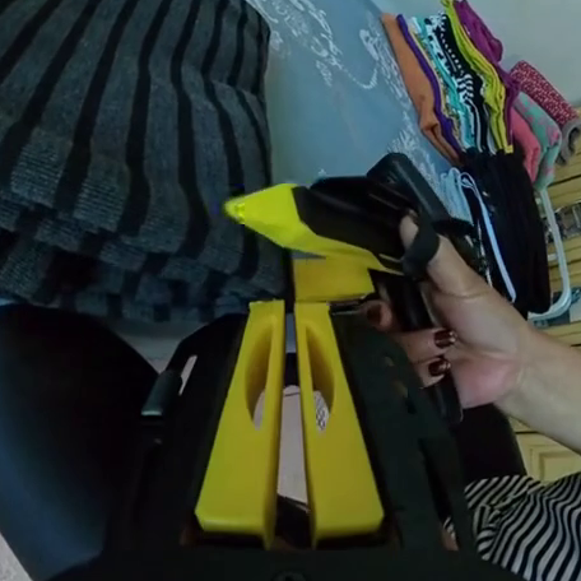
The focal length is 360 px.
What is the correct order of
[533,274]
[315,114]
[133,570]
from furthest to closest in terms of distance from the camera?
[533,274] → [315,114] → [133,570]

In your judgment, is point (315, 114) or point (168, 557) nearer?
point (168, 557)

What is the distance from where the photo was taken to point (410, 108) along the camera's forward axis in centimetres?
95.5

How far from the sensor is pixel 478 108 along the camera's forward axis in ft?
2.899

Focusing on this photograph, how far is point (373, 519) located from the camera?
5.9 centimetres

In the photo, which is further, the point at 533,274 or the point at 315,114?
the point at 533,274

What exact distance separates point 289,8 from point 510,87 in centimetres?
65.4

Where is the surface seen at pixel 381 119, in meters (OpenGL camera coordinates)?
(0.206, 0.391, -0.755)

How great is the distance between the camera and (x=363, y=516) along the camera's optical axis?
0.196ft

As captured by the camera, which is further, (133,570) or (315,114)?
(315,114)

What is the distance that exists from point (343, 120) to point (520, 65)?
1285mm

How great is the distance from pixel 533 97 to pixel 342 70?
1078 millimetres

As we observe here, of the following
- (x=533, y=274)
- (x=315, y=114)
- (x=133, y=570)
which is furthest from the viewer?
(x=533, y=274)

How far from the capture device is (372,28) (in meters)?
0.920

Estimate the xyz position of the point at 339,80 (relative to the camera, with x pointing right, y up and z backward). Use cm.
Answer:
(9.7, 41.8, -64.8)

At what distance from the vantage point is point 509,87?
0.814 meters

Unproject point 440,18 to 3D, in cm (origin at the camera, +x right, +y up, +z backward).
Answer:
(47.4, 87.6, -90.5)

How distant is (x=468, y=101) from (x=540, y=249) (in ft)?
1.508

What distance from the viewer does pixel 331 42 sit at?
0.677m

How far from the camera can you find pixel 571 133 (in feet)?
3.688

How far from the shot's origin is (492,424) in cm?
53.6

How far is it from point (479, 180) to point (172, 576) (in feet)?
3.593

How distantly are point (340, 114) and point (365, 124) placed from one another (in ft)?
0.291
